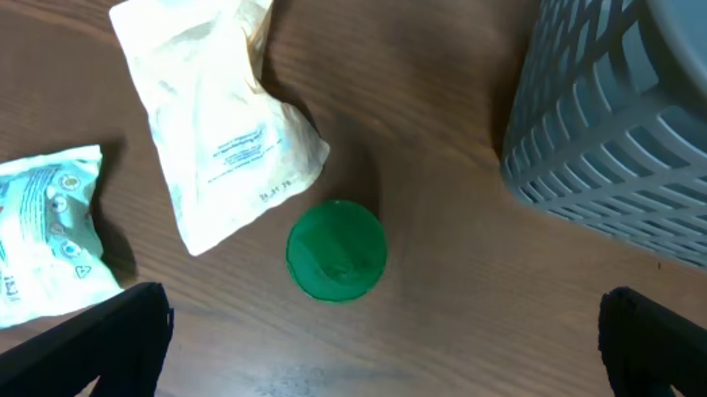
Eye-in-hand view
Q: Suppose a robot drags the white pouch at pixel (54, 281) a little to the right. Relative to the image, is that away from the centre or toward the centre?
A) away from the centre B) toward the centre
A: B
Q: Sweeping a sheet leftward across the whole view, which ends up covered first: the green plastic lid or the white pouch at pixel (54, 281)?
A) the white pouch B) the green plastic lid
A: B
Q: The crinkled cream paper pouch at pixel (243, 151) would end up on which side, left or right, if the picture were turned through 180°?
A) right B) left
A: A
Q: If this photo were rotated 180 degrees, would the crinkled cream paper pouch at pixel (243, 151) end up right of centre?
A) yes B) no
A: A
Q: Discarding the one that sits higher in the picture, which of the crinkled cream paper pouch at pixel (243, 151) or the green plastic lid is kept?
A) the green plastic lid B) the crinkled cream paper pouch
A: A
